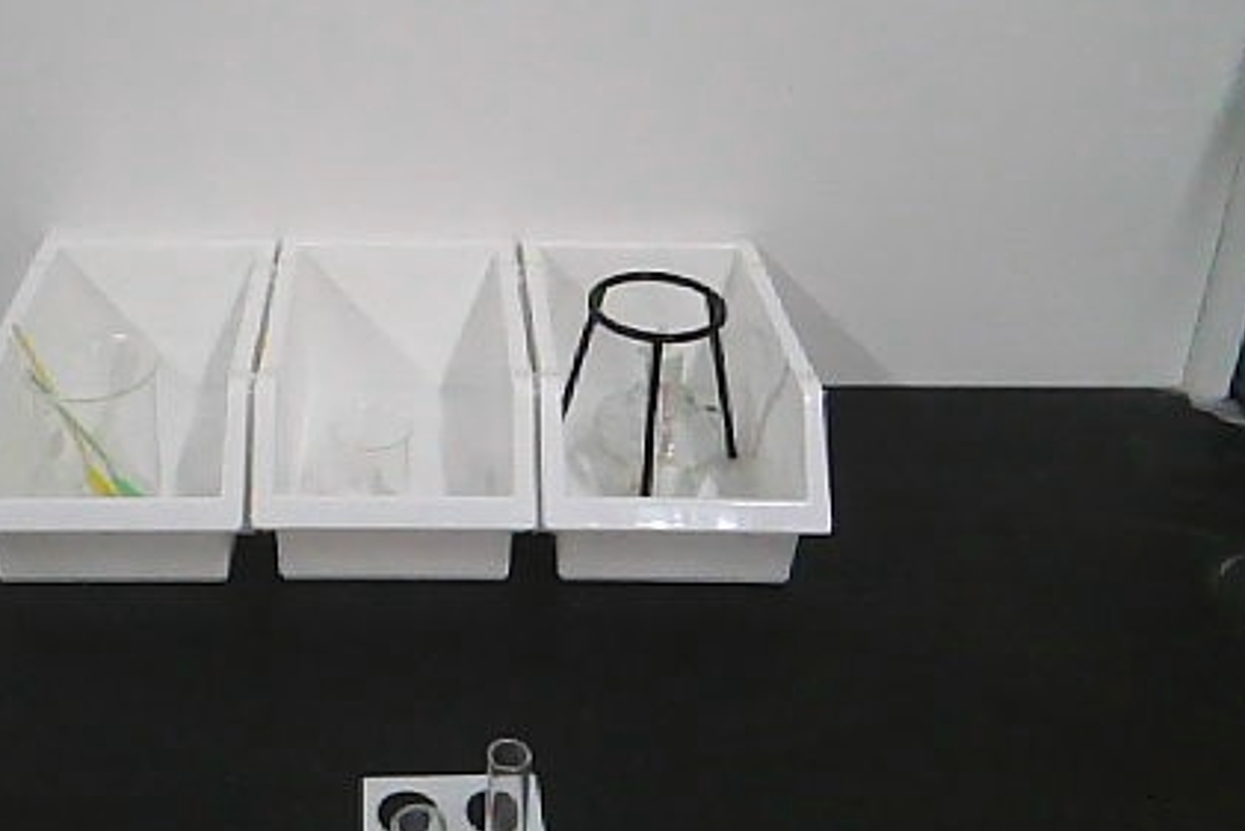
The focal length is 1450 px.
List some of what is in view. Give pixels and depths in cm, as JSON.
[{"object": "clear glass flask", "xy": [681, 400], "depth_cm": 86.6}, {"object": "small clear glass beaker", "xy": [374, 439], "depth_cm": 92.9}]
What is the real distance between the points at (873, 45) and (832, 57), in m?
0.026
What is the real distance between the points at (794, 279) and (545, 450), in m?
0.276
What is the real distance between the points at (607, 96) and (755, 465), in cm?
24.9
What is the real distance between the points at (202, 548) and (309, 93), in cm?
29.6
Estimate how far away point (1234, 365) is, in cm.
97.8
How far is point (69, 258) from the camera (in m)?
0.959
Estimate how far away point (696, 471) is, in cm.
90.2
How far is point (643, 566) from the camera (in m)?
0.813
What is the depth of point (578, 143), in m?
0.940
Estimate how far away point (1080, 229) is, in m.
0.970
